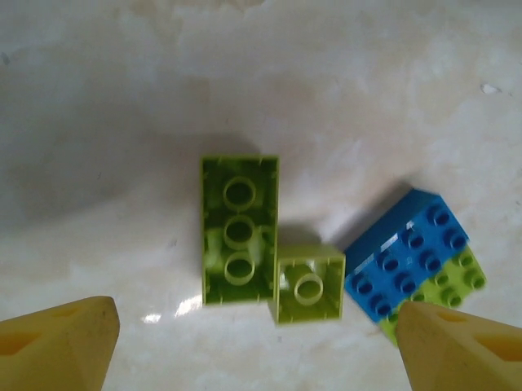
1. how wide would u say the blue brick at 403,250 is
3.5 centimetres
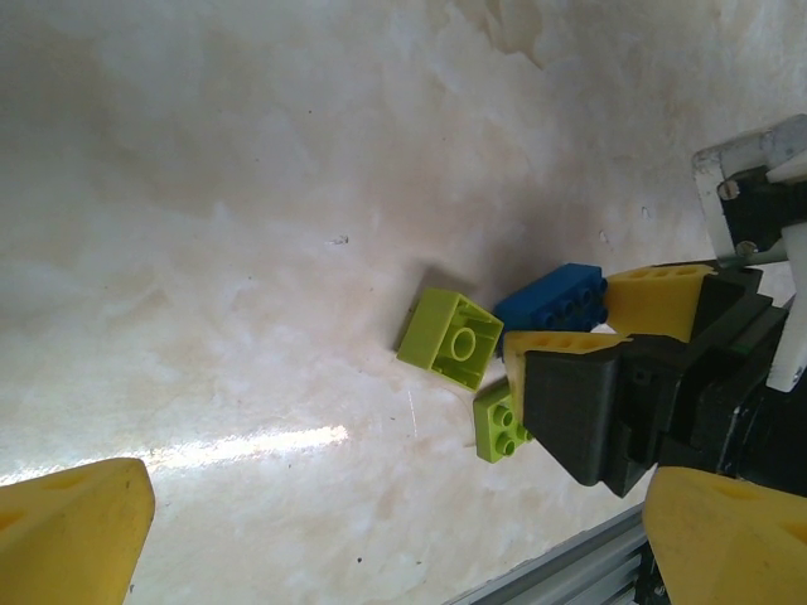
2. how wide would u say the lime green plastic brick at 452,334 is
3.7 centimetres
